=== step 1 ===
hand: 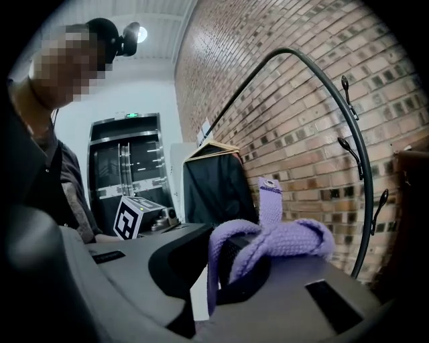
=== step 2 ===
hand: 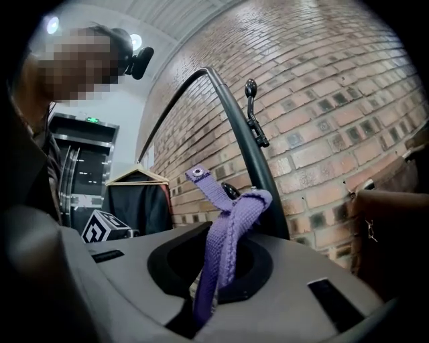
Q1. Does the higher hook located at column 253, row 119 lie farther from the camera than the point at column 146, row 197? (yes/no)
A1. No

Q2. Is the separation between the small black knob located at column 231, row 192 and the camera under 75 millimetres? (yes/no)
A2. No

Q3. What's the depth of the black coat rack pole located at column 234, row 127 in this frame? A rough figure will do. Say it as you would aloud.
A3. One hundred thirty-seven millimetres

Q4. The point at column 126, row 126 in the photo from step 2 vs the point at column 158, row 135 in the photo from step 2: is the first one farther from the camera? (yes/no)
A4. Yes

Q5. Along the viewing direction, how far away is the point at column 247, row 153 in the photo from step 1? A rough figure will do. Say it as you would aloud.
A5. Seven hundred thirty-six millimetres

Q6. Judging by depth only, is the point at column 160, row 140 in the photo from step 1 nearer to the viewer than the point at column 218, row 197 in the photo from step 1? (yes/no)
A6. No

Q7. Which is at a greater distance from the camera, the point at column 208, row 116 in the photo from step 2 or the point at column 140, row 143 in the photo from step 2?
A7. The point at column 140, row 143 in the photo from step 2

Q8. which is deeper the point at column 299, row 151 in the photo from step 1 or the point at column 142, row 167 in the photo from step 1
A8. The point at column 142, row 167 in the photo from step 1

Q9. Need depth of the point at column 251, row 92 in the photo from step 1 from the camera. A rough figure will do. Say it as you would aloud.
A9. Five hundred seventy-seven millimetres

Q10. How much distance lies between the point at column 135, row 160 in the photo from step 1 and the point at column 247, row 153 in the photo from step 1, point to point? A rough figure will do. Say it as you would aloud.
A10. Two thousand four hundred ninety-eight millimetres

